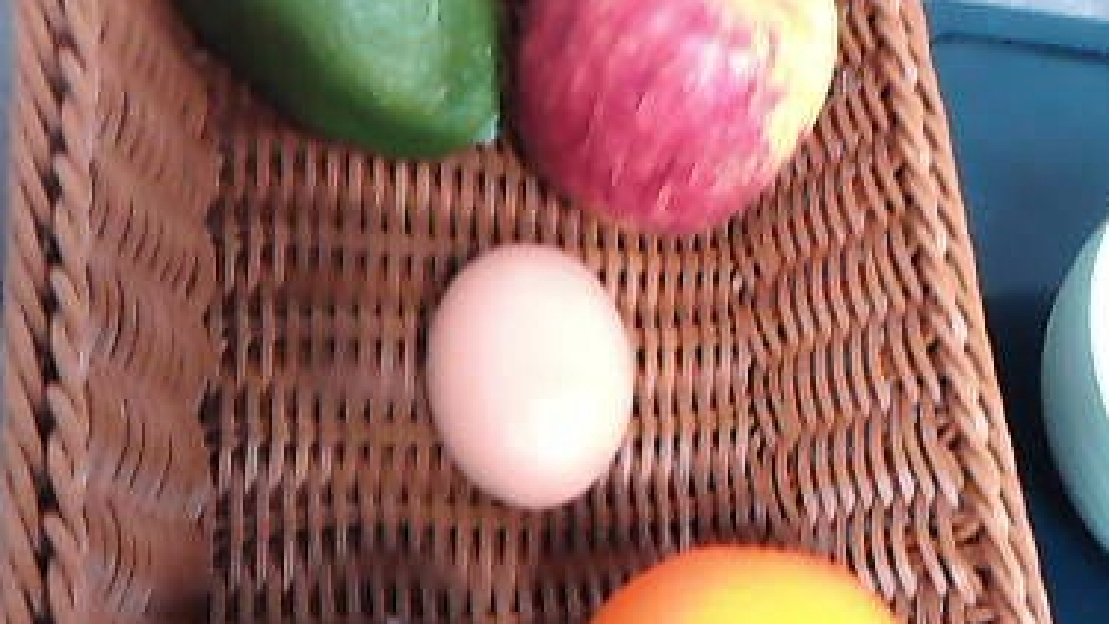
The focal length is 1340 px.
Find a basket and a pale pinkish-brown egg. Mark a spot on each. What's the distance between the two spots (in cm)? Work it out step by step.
Basket: at (232, 492), depth ≈ 28.0 cm
Pale pinkish-brown egg: at (527, 344), depth ≈ 27.7 cm
Difference across the image ≈ 6.9 cm
Depth difference = 28.0 − 27.7 = 0.3 cm
Straight-line distance = √(difference across the image² + depth difference²) = √(6.9² + 0.3²) = 6.9 cm
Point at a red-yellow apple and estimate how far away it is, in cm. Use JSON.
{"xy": [678, 42], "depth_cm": 27.9}
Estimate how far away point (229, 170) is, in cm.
30.5
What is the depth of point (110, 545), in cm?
22.7
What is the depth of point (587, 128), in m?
0.29
